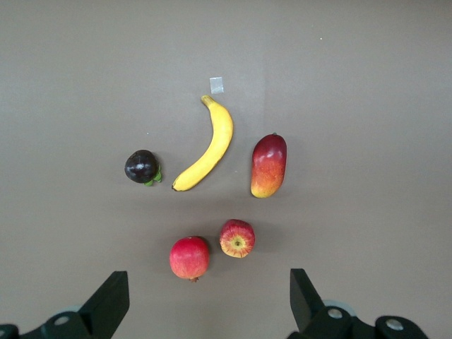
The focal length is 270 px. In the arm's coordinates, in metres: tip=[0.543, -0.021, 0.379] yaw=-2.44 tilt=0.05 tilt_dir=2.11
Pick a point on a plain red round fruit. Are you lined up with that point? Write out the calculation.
Plain red round fruit: pixel (188, 254)
Where the gripper would land: (224, 176)
Offset right in the image ≈ -0.068 m
Offset up in the image ≈ -0.133 m
Image right, in the arm's axes = (cos(yaw), sin(yaw)) = (cos(-2.44), sin(-2.44)) = (-0.764, -0.645)
Image up, in the arm's axes = (-sin(yaw), cos(yaw)) = (0.645, -0.764)
Move = offset right × image right + offset up × image up = -0.068 × (-0.764, -0.645) + (-0.133) × (0.645, -0.764) = (-0.034, 0.145) m
New position = tip + move = (0.543, -0.021) + (-0.034, 0.145) = (0.509, 0.124) m
Distance to move = √((-0.034)² + 0.145²) = 0.149 m
Lined up (within 0.02 m)? 0.149 ≥ 0.02, so no
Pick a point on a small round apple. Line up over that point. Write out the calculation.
Small round apple: pixel (237, 238)
Where the gripper would land: (224, 176)
Offset right in the image ≈ 0.022 m
Offset up in the image ≈ -0.105 m
Image right, in the arm's axes = (cos(yaw), sin(yaw)) = (cos(-2.44), sin(-2.44)) = (-0.764, -0.645)
Image up, in the arm's axes = (-sin(yaw), cos(yaw)) = (0.645, -0.764)
Move = offset right × image right + offset up × image up = 0.022 × (-0.764, -0.645) + (-0.105) × (0.645, -0.764) = (-0.085, 0.066) m
New position = tip + move = (0.543, -0.021) + (-0.085, 0.066) = (0.458, 0.045) m
Distance to move = √((-0.085)² + 0.066²) = 0.108 m
Lined up before the move (within 0.02 m)? 0.108 ≥ 0.02, so no
